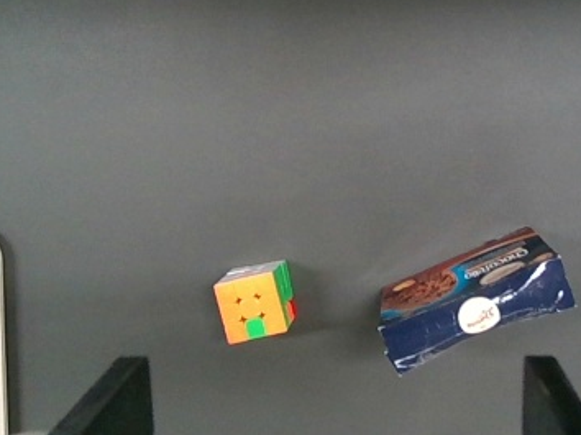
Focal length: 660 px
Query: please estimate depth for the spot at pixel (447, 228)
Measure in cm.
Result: Roughly 62.4 centimeters
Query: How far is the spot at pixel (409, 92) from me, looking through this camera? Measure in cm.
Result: Roughly 60.7 centimeters
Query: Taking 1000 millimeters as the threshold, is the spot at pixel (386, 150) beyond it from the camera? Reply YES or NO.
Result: NO
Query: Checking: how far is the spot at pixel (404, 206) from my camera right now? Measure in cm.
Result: Roughly 62.7 centimeters
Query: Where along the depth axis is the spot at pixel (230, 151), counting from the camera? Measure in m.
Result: Roughly 0.641 meters
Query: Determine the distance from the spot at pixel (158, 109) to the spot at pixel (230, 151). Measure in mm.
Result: Roughly 81 millimeters
